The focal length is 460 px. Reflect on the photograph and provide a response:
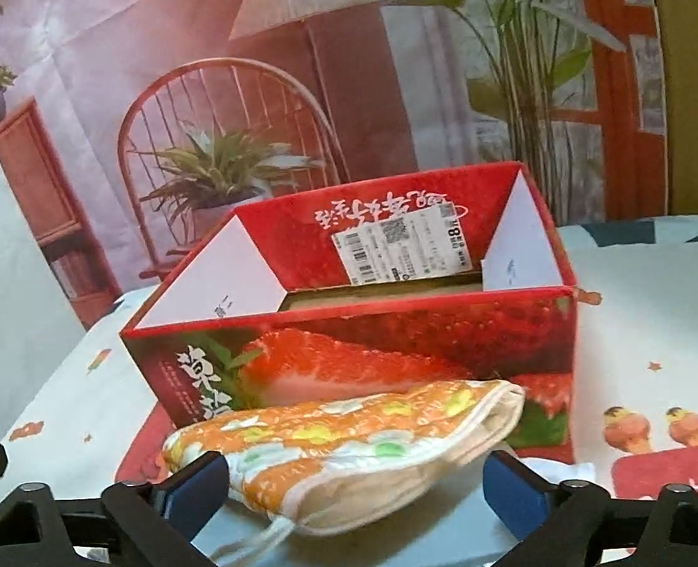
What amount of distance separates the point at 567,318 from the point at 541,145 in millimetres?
492

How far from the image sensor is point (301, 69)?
65.6 cm

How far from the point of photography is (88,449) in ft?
1.351

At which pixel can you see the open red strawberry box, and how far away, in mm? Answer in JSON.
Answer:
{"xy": [364, 341], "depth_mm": 272}

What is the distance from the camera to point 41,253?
971mm

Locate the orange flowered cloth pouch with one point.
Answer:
[351,441]

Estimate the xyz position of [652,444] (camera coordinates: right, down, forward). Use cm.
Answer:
(21.2, 10.5, 26.2)

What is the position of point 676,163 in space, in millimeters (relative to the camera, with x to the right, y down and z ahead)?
(499, -203, 578)

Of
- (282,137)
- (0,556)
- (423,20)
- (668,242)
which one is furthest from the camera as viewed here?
(282,137)

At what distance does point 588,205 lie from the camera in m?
0.662

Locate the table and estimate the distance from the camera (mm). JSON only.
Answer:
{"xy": [691, 316], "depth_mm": 356}

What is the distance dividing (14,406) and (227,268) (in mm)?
1093

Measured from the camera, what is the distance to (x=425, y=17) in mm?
582

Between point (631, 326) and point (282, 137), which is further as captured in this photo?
point (282, 137)

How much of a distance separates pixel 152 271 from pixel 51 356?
0.561 meters

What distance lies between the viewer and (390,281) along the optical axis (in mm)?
509

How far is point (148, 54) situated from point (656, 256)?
2.620 ft

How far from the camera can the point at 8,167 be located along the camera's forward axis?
83.3 centimetres

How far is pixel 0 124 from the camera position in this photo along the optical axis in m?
0.778
